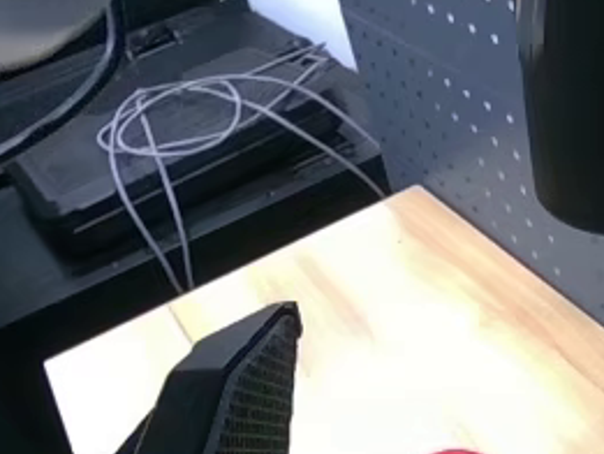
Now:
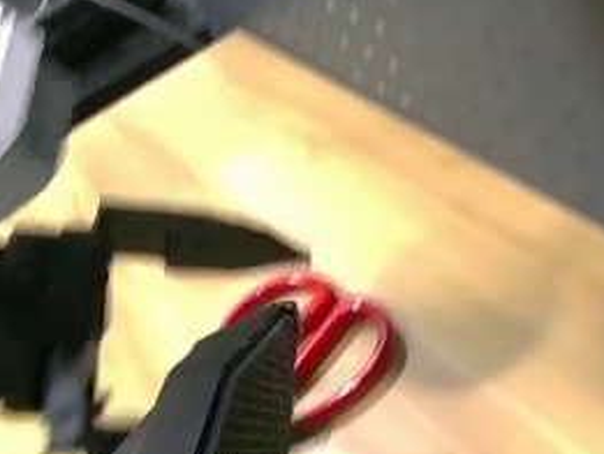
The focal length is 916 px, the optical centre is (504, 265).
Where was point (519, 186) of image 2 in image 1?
out of view
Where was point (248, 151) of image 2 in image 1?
[421, 310]
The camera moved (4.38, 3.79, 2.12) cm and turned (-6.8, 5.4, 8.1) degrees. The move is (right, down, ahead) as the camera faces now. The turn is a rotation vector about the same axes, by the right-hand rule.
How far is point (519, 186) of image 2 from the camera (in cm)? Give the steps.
In image 1: out of view, so can't triangulate
Estimated depth ≈ 45.1 cm
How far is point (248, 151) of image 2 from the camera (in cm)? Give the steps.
In image 1: (421, 310)
Lens distortion: small
With the camera's turn undone = (421, 310) rotated by (6.8, -5.4, -8.1) degrees = (333, 219)
Parallax in x = 333 − 248 = 85 px
Pixels from centre = 333 − 504 = -171 px
Depth = (focal length × move right − pixels from centre × move ahead) / parallax = (916 × 4.38 − (-171) × 2.12) / 85 = (4012.08 − (-362.52)) / 85 = 4374.6 / 85 = 51.5 cm
